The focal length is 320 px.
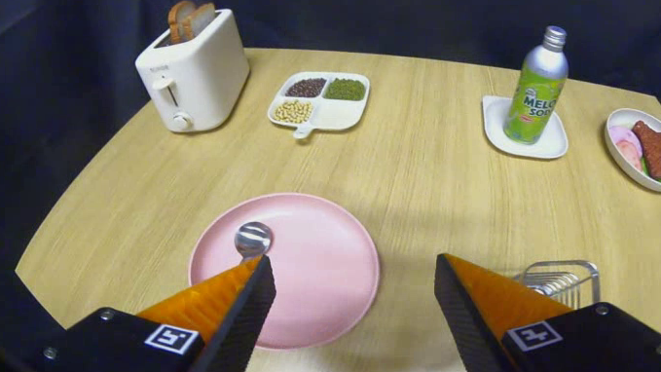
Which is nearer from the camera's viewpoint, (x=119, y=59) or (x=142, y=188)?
(x=142, y=188)

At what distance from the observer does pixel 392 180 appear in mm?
400

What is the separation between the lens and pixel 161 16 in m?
0.728

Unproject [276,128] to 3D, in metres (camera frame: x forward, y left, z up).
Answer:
(0.491, 0.086, 0.103)

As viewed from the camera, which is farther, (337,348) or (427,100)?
(427,100)

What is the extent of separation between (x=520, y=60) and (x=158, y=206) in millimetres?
770

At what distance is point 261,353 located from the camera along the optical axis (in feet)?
0.881

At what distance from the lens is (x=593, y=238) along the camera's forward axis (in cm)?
29.1

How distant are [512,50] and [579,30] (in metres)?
0.175

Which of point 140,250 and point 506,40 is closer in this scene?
point 140,250

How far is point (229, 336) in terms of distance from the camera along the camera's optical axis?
3.51 inches

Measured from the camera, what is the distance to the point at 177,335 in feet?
0.252

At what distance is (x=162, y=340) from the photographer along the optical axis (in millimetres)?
73

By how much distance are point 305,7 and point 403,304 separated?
0.725 metres

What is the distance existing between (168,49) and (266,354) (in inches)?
18.31

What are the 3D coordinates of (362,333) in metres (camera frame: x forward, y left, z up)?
(0.278, -0.027, -0.166)

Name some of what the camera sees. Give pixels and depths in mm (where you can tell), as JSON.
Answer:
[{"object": "wire holder", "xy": [562, 279]}, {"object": "spoon", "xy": [253, 239], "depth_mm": 346}, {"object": "desk", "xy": [425, 180], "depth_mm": 394}, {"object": "white divided tray", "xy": [343, 114], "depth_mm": 477}, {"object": "small white dish", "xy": [498, 127], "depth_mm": 429}, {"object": "green bottle", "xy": [537, 88], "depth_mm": 317}]

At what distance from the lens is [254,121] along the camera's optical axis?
50.9cm
